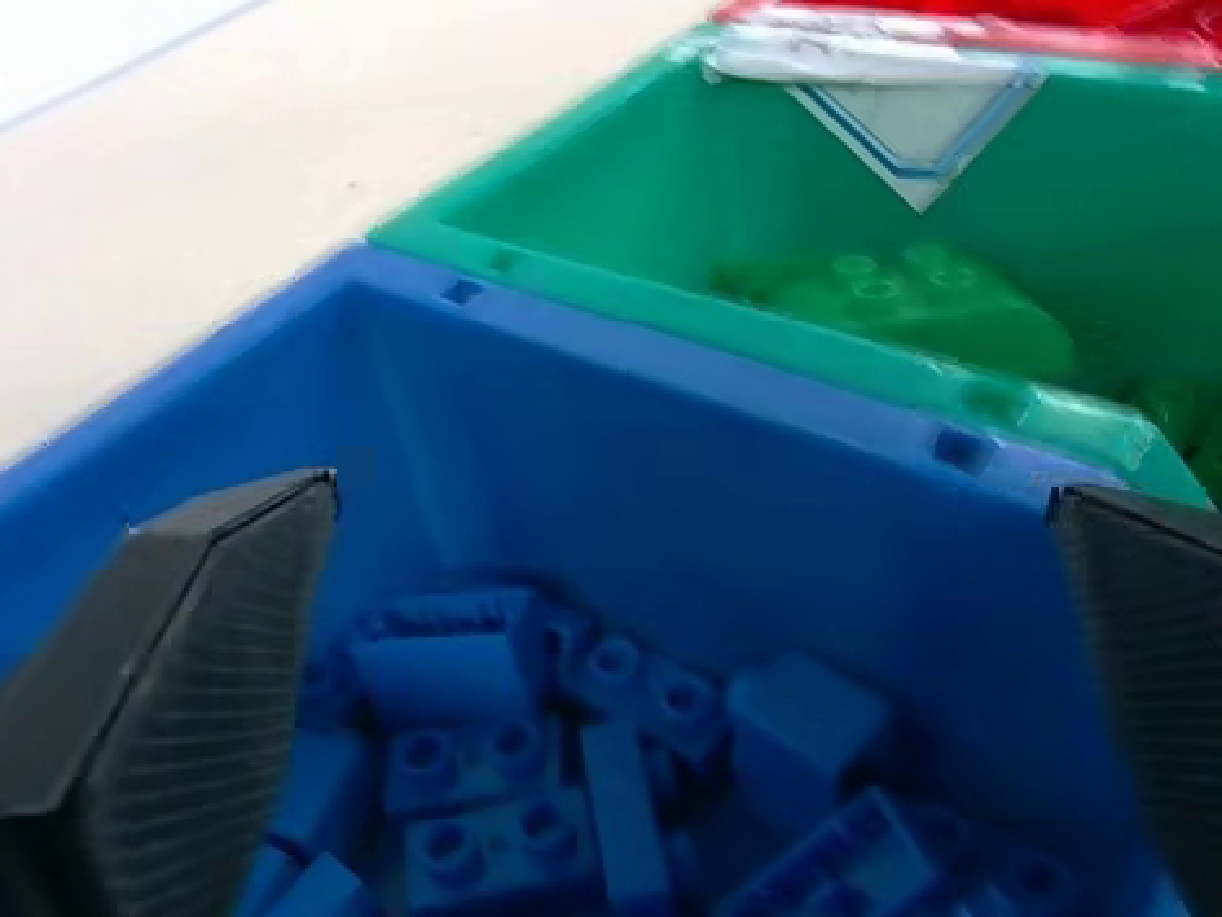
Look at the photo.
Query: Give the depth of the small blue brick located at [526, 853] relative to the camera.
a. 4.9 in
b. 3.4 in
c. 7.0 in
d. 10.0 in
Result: c
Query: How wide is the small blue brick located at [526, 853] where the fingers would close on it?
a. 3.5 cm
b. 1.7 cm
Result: b
